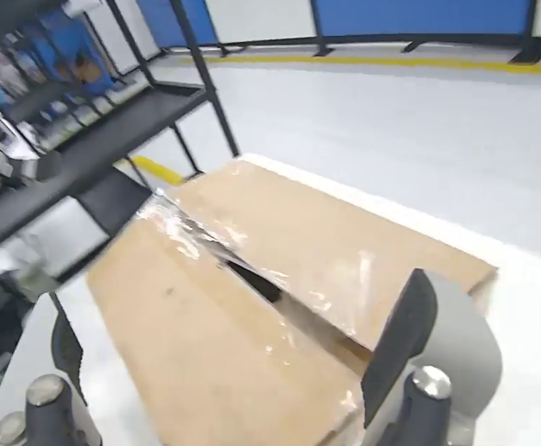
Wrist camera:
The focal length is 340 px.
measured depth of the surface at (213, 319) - 255 millimetres
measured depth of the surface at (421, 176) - 1504 millimetres
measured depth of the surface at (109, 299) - 316 millimetres
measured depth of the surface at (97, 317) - 530 millimetres
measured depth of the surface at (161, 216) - 384 millimetres
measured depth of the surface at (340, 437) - 183 millimetres
